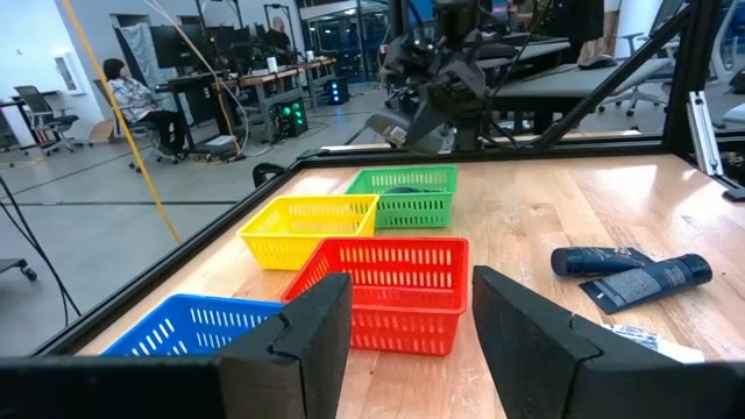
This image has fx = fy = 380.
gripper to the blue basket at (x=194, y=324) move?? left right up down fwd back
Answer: 6.8 inches to the left, 6.0 inches down and 7.3 inches forward
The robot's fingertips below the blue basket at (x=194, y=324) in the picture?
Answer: no
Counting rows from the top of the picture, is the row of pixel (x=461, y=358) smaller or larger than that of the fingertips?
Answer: larger
